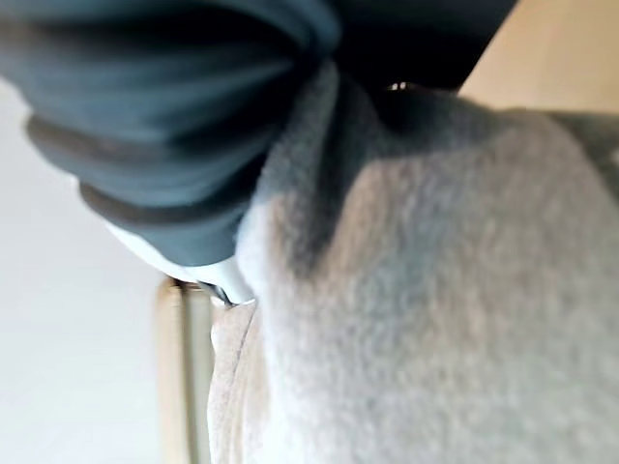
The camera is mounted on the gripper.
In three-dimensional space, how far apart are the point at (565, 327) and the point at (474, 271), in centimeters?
Approximately 2.0cm.
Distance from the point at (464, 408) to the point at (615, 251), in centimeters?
About 4.5cm apart.
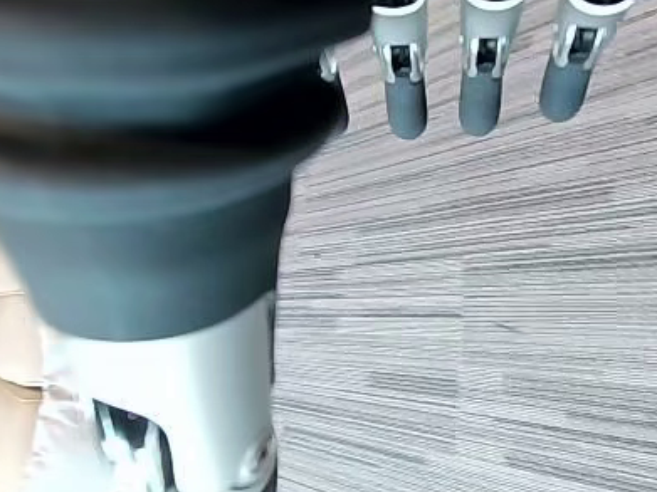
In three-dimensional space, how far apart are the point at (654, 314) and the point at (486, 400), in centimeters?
Approximately 26.6cm.
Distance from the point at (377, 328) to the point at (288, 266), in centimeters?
About 29.7cm apart.
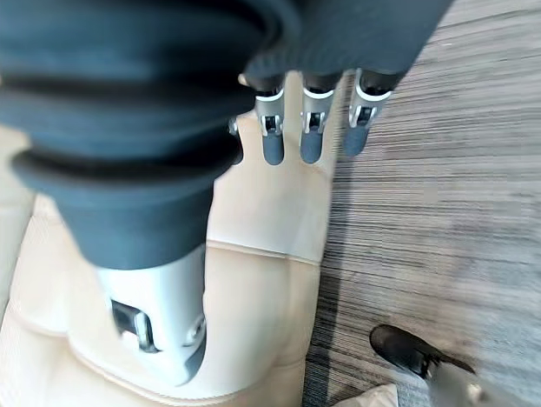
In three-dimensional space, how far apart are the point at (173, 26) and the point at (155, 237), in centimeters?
Approximately 4.0cm.
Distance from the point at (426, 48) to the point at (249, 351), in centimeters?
About 78.3cm apart.
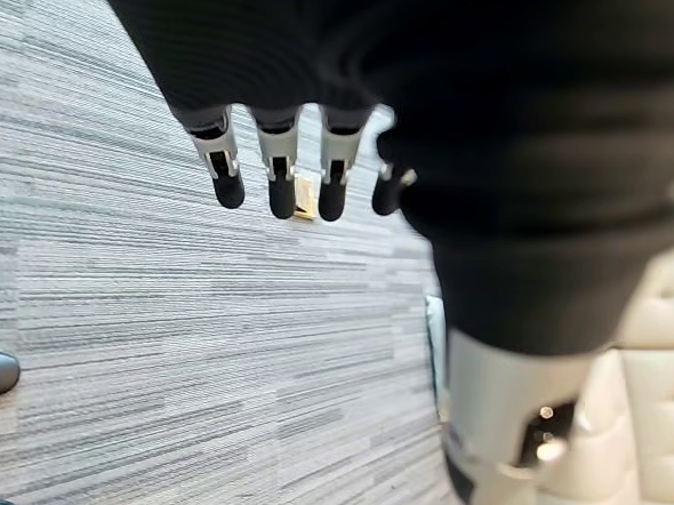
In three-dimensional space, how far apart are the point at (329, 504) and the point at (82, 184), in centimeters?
Approximately 86.7cm.
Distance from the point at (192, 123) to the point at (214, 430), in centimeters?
About 71.4cm apart.
